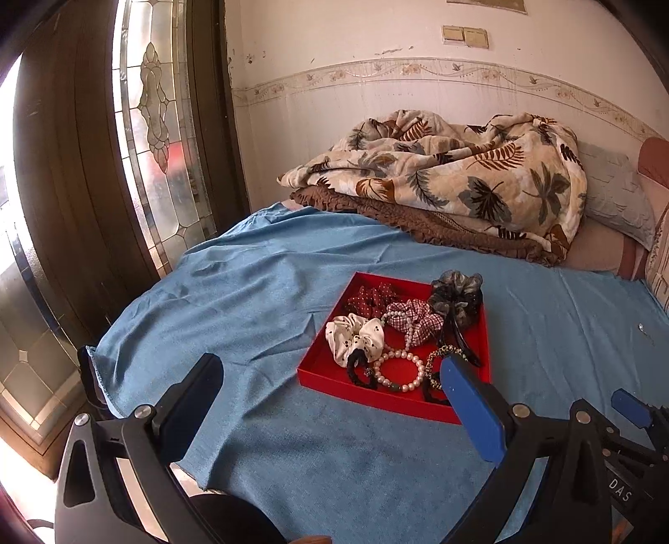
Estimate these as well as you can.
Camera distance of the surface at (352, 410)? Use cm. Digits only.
27.7
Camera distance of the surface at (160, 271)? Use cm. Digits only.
86.9
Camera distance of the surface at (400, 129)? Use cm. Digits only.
76.7
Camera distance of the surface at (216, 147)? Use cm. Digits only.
97.8
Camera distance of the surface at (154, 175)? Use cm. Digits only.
75.3
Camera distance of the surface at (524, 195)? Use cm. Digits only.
47.0
